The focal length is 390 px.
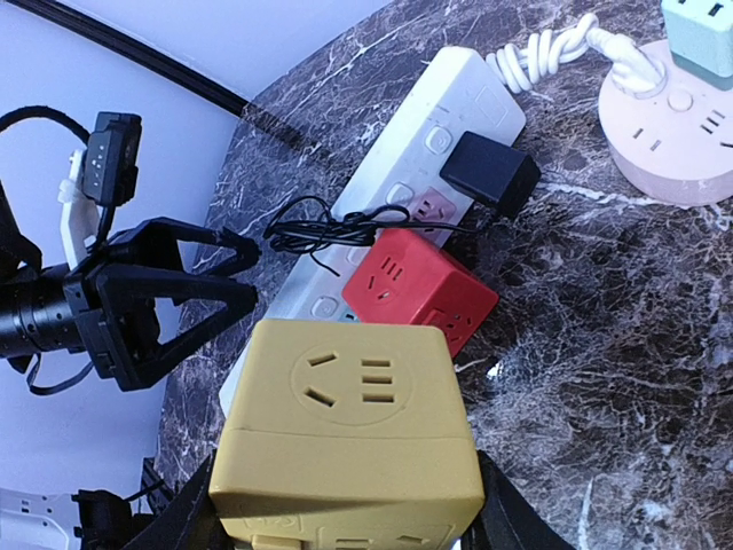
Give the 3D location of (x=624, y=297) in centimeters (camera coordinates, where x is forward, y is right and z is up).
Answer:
(17.4, 14.2, -1.1)

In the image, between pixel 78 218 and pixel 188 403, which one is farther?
pixel 188 403

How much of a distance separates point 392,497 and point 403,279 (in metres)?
0.150

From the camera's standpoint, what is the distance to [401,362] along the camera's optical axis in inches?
3.93

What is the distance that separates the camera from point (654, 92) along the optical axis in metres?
0.154

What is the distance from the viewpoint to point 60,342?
0.199 meters

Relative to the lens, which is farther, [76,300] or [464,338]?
[464,338]

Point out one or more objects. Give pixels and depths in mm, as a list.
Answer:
- red cube [412,287]: 204 mm
- yellow plug cube [349,447]: 77 mm

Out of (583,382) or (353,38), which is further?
(353,38)

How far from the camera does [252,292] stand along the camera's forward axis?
0.663 ft

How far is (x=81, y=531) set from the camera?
0.296 m

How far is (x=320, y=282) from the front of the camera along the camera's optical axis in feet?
0.773

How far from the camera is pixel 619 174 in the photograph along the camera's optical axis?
0.191m

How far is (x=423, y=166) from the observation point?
0.225 metres

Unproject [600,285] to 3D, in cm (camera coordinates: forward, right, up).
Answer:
(18.6, 13.3, -0.5)

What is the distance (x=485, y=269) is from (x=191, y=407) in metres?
0.433

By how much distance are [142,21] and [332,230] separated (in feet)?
2.162

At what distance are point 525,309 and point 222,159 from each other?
0.690 meters
